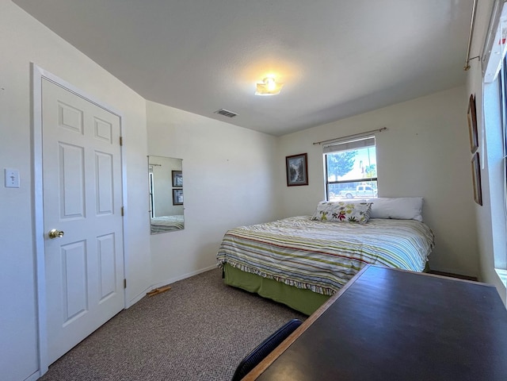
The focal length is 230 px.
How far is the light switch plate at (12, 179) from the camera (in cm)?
139.7
